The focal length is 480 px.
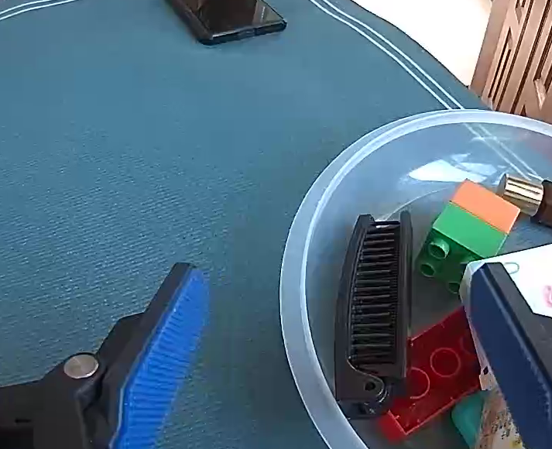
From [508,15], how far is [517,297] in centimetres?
130.0

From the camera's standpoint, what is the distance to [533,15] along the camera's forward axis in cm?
81.4

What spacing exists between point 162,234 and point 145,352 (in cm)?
15.3

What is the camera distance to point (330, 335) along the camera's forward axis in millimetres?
172

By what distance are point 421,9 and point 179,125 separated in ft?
7.945

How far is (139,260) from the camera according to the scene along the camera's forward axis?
22.2cm

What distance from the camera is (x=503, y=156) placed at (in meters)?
0.236

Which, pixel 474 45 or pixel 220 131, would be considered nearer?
pixel 220 131

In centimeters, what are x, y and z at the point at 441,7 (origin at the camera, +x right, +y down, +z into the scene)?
(90.7, -118.8, 231.6)

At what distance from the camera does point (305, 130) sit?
28.6 cm

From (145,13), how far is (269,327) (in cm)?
31.4

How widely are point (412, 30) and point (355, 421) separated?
2.247 meters

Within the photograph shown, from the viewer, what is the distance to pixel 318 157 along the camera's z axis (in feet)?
0.892

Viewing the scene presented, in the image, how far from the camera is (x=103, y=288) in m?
0.211

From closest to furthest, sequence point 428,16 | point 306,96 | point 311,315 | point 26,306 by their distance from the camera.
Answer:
point 311,315 < point 26,306 < point 306,96 < point 428,16

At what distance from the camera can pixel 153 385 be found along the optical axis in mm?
84

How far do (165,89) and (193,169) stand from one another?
0.084m

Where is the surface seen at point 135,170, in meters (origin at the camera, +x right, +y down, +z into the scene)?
(-0.079, -0.028, 0.260)

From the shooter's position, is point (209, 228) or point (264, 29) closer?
point (209, 228)

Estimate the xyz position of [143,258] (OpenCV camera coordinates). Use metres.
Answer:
(-0.064, 0.017, 0.223)

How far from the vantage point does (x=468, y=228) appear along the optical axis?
0.195m

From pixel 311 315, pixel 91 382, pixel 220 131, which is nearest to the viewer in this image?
pixel 91 382

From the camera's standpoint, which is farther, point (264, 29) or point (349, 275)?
point (264, 29)
